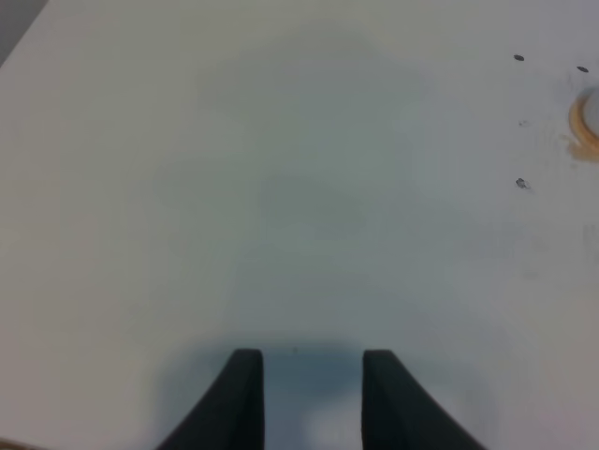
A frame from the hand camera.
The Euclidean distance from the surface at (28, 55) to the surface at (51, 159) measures 11.6 cm.
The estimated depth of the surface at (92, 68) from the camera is 45.4 cm.
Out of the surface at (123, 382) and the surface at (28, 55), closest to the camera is the surface at (123, 382).
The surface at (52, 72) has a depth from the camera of 45.0 cm.
